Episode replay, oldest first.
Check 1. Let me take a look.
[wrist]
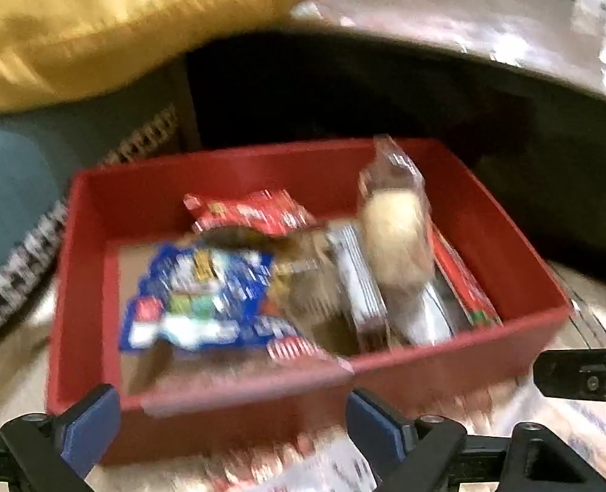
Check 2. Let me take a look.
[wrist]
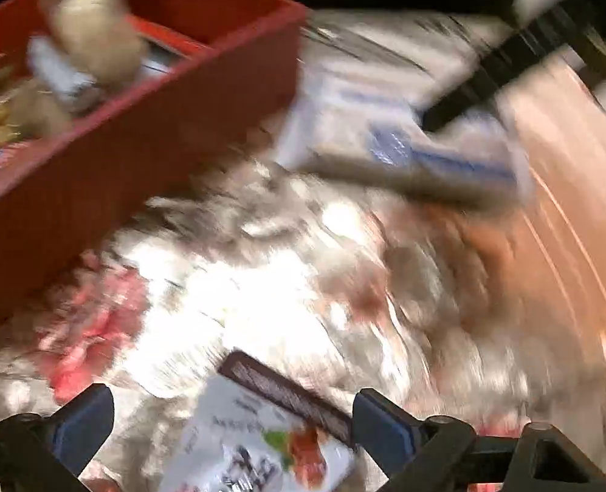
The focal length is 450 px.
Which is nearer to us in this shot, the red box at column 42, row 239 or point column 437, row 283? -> the red box at column 42, row 239
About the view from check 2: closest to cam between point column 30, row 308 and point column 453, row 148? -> Point column 30, row 308 is closer to the camera.
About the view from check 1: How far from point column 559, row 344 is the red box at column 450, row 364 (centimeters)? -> Approximately 14.6 cm.
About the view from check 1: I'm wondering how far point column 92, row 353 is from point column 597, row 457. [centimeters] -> roughly 31.6 cm
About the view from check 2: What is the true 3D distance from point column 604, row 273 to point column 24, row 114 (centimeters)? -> That's roughly 33.6 cm.
